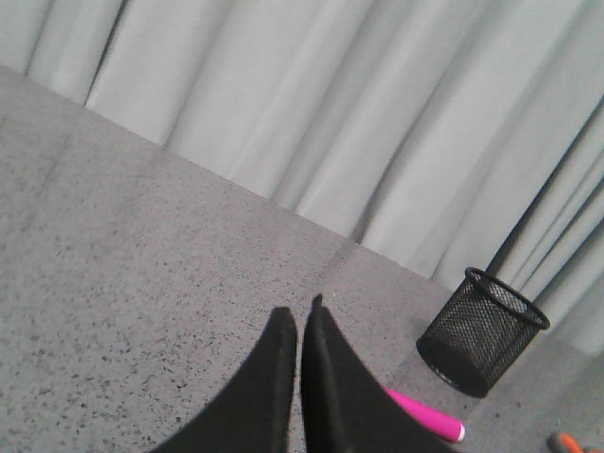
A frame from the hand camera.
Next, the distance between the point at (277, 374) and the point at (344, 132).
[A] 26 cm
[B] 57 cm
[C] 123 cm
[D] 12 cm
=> B
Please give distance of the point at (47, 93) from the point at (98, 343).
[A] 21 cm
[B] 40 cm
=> B
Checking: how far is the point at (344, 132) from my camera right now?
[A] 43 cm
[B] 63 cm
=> B
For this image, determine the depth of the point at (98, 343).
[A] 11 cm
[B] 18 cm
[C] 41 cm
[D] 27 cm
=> D
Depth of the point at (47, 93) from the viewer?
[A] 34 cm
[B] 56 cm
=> B
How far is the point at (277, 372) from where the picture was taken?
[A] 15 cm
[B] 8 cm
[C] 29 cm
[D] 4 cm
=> B
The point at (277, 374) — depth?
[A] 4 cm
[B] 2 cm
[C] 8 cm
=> C
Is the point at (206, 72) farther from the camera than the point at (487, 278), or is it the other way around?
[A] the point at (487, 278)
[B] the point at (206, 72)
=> B
